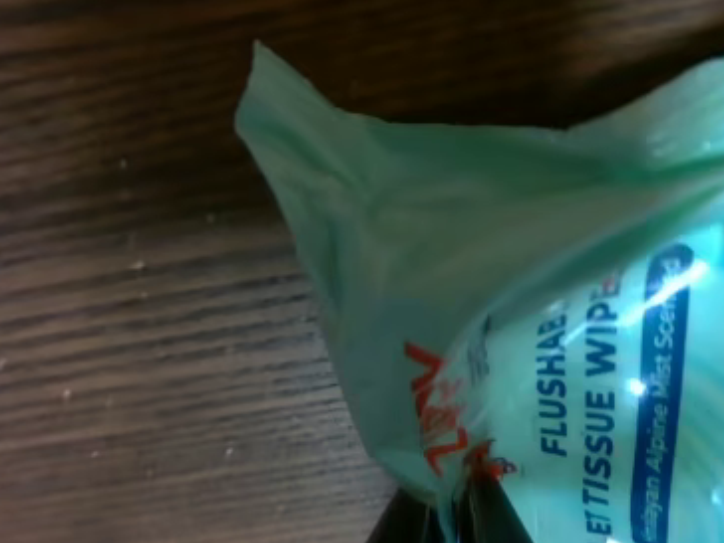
Input: camera to the spot at pixel (185, 56) distance pls
Use m. Digits only.
Output: 0.082
Input: camera to the spot at pixel (440, 84) distance pls
Use m. Digits only.
Output: 0.081
Input: camera to the spot at pixel (470, 54) distance pls
Use m. Digits only.
Output: 0.079
Input: camera to the spot at pixel (140, 512) distance pls
Use m. Digits only.
Output: 0.124
Input: camera to the spot at pixel (639, 384) distance pls
Use m. Digits only.
Output: 0.087
Input: camera to the spot at pixel (713, 496) distance pls
Use m. Digits only.
Output: 0.093
Input: Estimate the true distance between the spot at pixel (470, 54) and the spot at pixel (643, 144). Use m. Digits only.
Output: 0.025
Input: Camera-to-spot at pixel (643, 144) range? Use m. Digits only.
Output: 0.079
